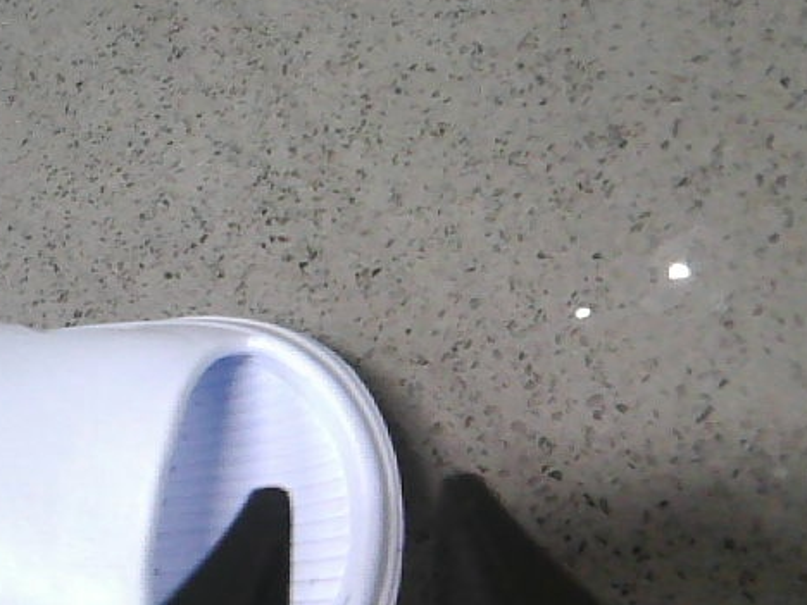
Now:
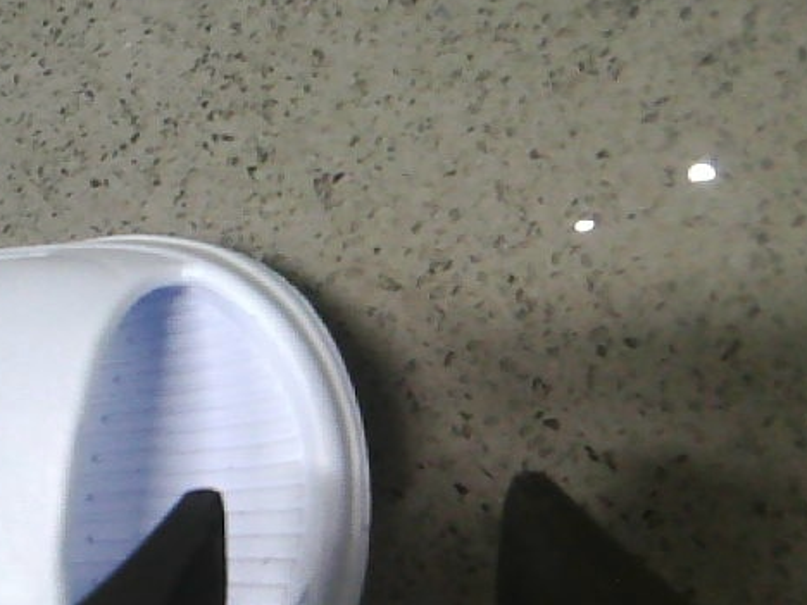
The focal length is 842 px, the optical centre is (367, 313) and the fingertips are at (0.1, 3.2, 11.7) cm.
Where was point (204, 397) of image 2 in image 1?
[262, 449]
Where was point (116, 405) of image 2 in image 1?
[184, 458]
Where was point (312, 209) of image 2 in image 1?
[354, 297]
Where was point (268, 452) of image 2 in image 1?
[316, 492]
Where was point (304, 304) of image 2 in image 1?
[349, 371]
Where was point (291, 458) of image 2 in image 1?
[336, 496]
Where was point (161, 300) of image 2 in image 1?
[225, 369]
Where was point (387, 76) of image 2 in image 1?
[418, 191]
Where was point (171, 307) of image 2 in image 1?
[234, 374]
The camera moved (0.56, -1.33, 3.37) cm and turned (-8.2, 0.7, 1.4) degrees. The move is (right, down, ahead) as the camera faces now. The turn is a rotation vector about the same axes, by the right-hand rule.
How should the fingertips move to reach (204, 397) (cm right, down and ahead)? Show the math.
Same point in image 1: (262, 449)
Lens distortion: small
Without the rotation = (262, 449) rotated by (8.2, -0.7, -1.4) degrees = (255, 330)
Shift in y = 330 − 397 = -67 px
Pixels from centre = 330 − 313 = 17 px
Depth = (focal length × move down − pixels from centre × move ahead) ÷ shift = (842 × (-1.33) − 17 × 3.37) ÷ (-67) = (-1119.86 − 57.29) ÷ (-67) = -1177.15 ÷ (-67) = 17.6 cm
Right of the camera = (x − centre x) × depth ÷ focal length = (204 − 367) × 17.6 ÷ 842 = -3.4 cm
Down from the camera = (y − centre y) × depth ÷ focal length = (397 − 313) × 17.6 ÷ 842 = 1.8 cm
From the fingertips = (right, down, depth) − fingertips = (-3.4, 1.8, 17.6) − (0.1, 3.2, 11.7) = (-3.5, -1.4, 5.9) cm
If I closed now, would that point be between the fingertips? no
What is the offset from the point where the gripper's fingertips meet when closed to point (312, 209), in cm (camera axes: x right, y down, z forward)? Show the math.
Same point in image 1: (354, 297)
Lens distortion: small
Without the rotation = (354, 297) rotated by (8.2, -0.7, -1.4) degrees = (342, 176)
Shift in y = 176 − 209 = -33 px
Pixels from centre = 176 − 313 = -137 px
Depth = (focal length × move down − pixels from centre × move ahead) ÷ shift = (842 × (-1.33) − (-137) × 3.37) ÷ (-33) = (-1119.86 − (-461.69)) ÷ (-33) = -658.17 ÷ (-33) = 19.9 cm
Right of the camera = (x − centre x) × depth ÷ focal length = (312 − 367) × 19.9 ÷ 842 = -1.3 cm
Down from the camera = (y − centre y) × depth ÷ focal length = (209 − 313) × 19.9 ÷ 842 = -2.5 cm
From the fingertips = (right, down, depth) − fingertips = (-1.3, -2.5, 19.9) − (0.1, 3.2, 11.7) = (-1.4, -5.7, 8.2) cm
If I closed now, would that point be between the fingertips? no
